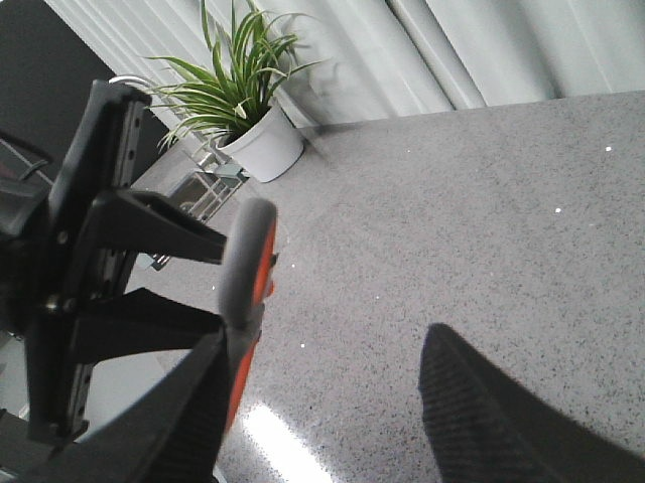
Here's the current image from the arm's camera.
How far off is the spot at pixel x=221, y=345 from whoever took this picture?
Estimated at 103 mm.

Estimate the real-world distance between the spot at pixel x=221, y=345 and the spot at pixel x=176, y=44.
Somewhere around 1393 mm.

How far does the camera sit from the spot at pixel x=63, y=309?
205 mm from the camera.

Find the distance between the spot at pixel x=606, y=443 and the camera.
It's roughly 67 mm from the lens.

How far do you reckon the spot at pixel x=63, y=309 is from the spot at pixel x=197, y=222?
About 69 mm apart.

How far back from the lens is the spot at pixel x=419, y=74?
Somewhere near 833 mm.

